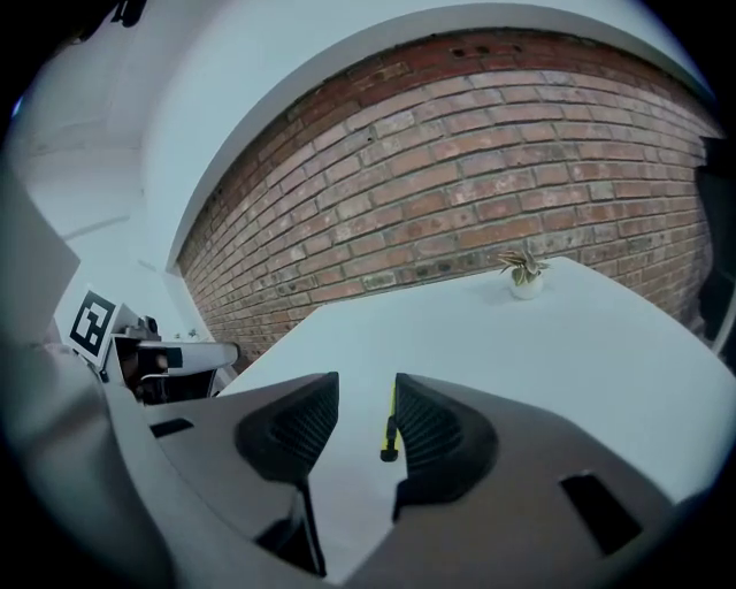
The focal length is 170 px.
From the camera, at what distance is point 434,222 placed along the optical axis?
0.415 metres

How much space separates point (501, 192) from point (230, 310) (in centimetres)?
142.1

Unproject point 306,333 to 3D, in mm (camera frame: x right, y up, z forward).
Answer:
(-175, -115, 454)

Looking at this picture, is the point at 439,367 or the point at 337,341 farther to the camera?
the point at 337,341

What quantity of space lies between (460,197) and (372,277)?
332 mm

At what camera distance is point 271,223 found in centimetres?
58.5

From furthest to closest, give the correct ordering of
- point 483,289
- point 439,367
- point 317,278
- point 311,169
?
point 317,278, point 311,169, point 483,289, point 439,367

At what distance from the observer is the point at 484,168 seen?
0.321 m

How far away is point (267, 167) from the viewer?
50.1 cm

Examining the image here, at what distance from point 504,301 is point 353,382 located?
294 mm

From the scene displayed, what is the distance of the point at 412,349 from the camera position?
261 millimetres

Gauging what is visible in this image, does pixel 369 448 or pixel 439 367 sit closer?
pixel 369 448

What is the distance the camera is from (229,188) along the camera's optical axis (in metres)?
0.593

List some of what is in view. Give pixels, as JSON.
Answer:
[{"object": "utility knife", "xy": [390, 425]}]

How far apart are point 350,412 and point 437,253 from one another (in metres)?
0.411

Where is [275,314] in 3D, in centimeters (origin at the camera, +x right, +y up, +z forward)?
(-45.8, -11.3, 77.5)

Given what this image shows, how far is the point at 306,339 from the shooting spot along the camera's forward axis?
41.5 centimetres

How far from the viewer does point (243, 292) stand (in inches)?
32.14
